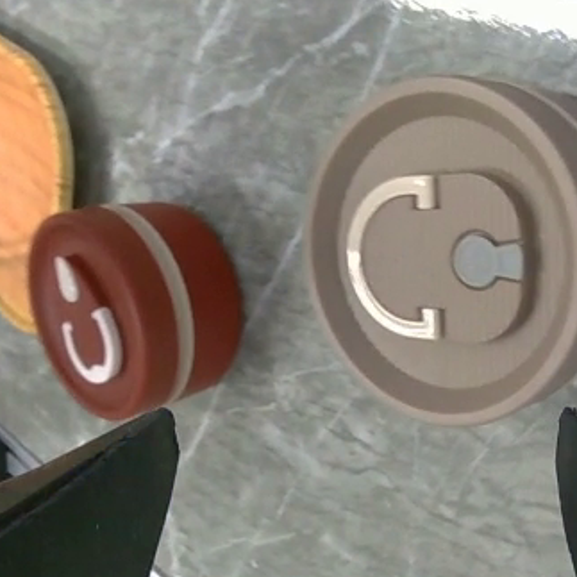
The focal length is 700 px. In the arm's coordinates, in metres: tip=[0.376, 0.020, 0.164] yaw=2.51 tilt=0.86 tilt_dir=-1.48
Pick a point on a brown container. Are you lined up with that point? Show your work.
Brown container: pixel (133, 284)
Going straight down, the gripper lands at: (545, 342)
Gap right in the picture ≈ -0.215 m
Gap up in the picture ≈ -0.006 m (measured parallel to the ground, though from here the point appears above the landing spot)
Picture right, in the arm's axes = (cos(yaw), sin(yaw)) = (cos(2.51), sin(2.51)) = (-0.807, 0.590)
Picture up, in the arm's axes = (-sin(yaw), cos(yaw)) = (-0.590, -0.807)
Move = gap right · picture right + gap up · picture up = -0.215 · (-0.807, 0.590) + (-0.006) · (-0.590, -0.807) = (0.177, -0.122) m
New position = tip + move = (0.376, 0.020) + (0.177, -0.122) = (0.553, -0.102) m
Length of the move = √(0.177² + (-0.122)²) = 0.215 m
Lined up (within 0.02 m)? 0.215 ≥ 0.02, so no
